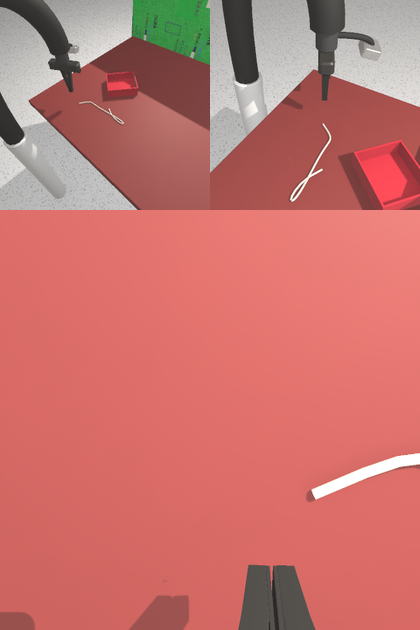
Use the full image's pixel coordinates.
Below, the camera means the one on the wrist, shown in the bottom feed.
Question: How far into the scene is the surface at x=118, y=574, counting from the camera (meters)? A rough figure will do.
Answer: 0.24 m

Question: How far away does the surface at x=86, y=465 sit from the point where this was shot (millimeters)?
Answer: 226 mm

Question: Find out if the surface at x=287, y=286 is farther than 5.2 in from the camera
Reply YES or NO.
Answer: YES

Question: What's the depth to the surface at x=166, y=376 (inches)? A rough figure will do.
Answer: 8 in

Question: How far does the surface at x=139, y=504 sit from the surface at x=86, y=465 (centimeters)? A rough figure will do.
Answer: 3 cm

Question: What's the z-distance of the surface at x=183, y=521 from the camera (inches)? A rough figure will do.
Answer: 9 in

